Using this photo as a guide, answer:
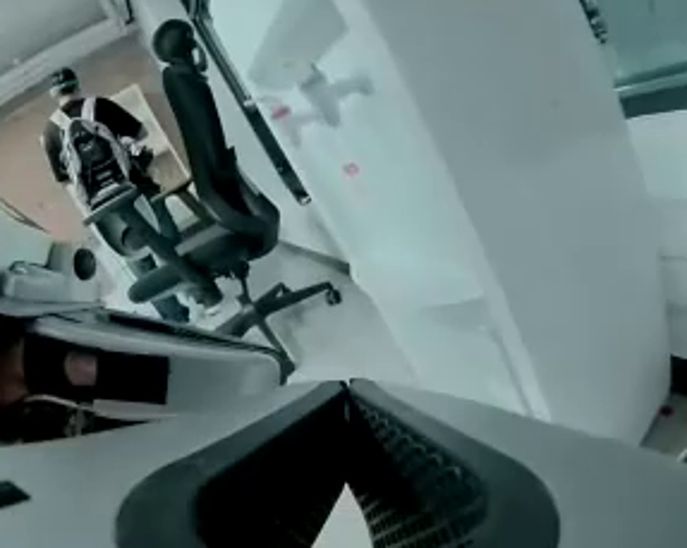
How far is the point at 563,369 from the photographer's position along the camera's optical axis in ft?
1.03

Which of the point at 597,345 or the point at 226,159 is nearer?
the point at 597,345

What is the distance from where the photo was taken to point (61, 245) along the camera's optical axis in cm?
16.3

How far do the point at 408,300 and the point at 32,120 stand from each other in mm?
3923

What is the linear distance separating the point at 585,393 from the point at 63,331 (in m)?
0.44

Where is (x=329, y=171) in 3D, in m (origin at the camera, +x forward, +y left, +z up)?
(0.431, 0.018, 0.126)

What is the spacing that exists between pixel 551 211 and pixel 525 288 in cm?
6.8

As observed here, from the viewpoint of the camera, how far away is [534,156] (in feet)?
0.84

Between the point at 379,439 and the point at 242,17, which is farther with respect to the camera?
the point at 242,17

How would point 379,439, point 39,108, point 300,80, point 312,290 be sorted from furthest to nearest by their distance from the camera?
point 39,108 → point 312,290 → point 300,80 → point 379,439

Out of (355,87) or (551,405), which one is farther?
(551,405)

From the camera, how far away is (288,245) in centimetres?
237.4

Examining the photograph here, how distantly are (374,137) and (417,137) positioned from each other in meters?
0.11

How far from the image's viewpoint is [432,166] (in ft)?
0.75

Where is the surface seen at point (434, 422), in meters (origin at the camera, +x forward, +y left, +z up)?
(0.086, -0.022, -0.036)

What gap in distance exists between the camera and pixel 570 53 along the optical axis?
261mm

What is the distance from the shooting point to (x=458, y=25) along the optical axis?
0.20m

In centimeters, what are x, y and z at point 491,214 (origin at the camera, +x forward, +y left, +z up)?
(24.4, -10.6, 4.0)

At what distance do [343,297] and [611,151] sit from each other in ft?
4.02

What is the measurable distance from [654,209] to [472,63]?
1.146 ft

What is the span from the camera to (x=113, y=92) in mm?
2798

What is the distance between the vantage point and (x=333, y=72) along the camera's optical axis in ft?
0.89

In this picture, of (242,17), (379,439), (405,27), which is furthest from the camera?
(242,17)
